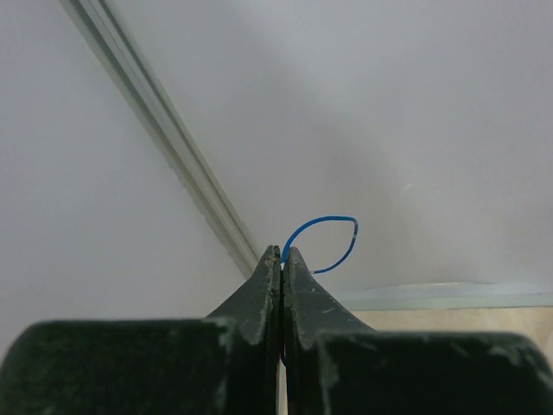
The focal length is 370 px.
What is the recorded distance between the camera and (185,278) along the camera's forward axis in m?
0.48

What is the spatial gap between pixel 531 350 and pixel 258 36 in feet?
1.25

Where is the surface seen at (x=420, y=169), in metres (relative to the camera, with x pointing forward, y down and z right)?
(0.456, -0.046, 0.177)

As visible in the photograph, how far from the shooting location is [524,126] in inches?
15.44

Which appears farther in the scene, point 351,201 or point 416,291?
point 416,291

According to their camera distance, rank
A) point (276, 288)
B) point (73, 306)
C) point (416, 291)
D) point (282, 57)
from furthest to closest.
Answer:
point (416, 291), point (282, 57), point (73, 306), point (276, 288)

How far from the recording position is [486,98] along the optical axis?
0.38 metres

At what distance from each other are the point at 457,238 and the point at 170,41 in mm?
457

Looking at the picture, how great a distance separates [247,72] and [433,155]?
0.23m

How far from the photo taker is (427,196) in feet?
1.60

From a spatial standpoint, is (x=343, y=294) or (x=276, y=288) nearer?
(x=276, y=288)

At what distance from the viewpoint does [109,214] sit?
37.0cm

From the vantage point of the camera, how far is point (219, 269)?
1.848 ft

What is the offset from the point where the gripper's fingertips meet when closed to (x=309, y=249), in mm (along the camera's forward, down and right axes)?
(463, 49, 52)

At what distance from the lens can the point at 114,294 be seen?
14.33 inches

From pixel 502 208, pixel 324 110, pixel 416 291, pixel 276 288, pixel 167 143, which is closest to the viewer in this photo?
pixel 276 288

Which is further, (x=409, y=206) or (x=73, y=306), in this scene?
(x=409, y=206)

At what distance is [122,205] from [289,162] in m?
0.21

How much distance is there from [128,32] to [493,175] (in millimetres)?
441

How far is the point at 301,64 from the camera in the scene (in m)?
0.38

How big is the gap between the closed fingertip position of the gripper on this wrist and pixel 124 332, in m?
0.12

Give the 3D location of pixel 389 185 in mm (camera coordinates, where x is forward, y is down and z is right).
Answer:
(483, -29, 147)

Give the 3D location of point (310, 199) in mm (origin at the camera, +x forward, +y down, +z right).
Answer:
(523, -11, 48)

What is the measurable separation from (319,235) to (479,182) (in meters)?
0.23

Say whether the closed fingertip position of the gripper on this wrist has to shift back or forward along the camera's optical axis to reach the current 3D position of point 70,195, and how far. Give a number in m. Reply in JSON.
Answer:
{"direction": "forward", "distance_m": 0.181}

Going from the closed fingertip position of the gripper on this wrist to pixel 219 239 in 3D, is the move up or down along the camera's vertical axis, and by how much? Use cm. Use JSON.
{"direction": "down", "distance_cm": 3.0}

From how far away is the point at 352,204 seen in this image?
51.9 cm
